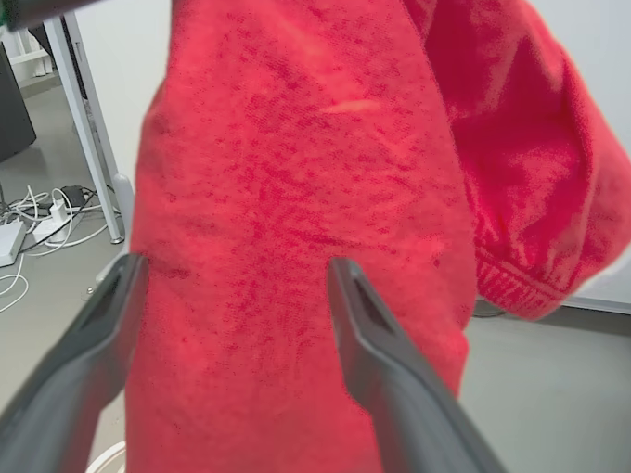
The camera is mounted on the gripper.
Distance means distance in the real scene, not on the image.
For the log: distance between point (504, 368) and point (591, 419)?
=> They're about 129mm apart.
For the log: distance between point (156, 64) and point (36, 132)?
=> They're about 1892mm apart.
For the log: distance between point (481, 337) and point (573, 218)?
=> They're about 734mm apart.
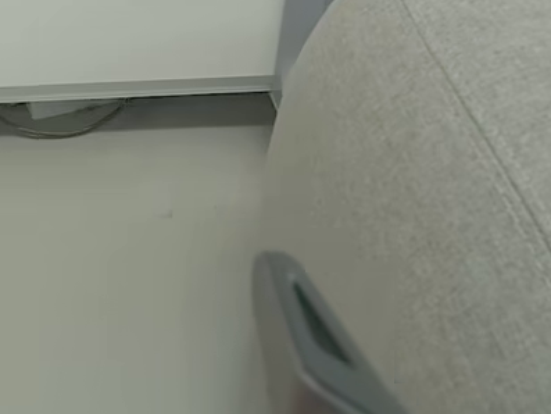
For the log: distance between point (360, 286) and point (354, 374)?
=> They're about 210mm apart.
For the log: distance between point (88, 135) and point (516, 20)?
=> They're about 566mm apart.
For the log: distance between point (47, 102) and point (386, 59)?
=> They're about 536mm apart.
